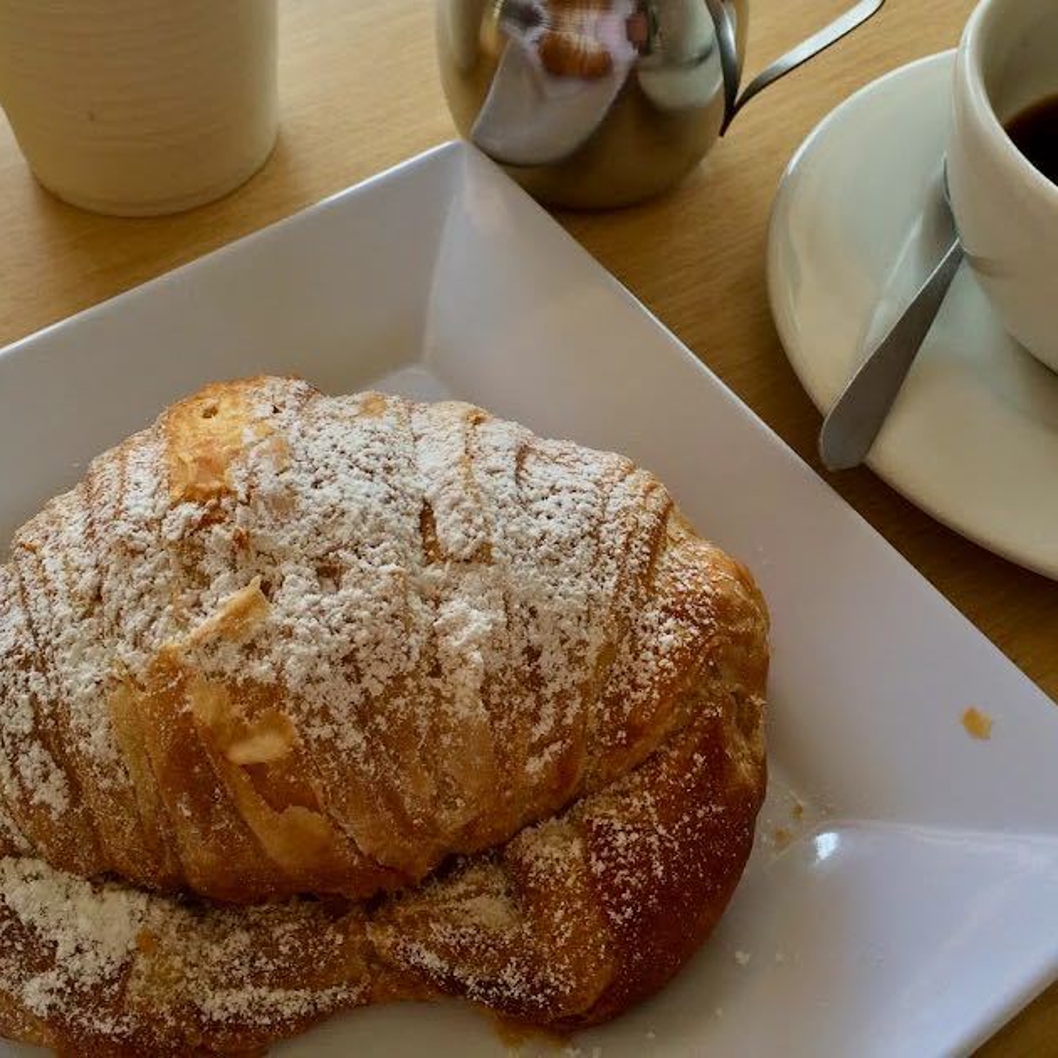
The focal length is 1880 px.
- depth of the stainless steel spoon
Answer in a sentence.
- It's about 35.1 centimetres away.
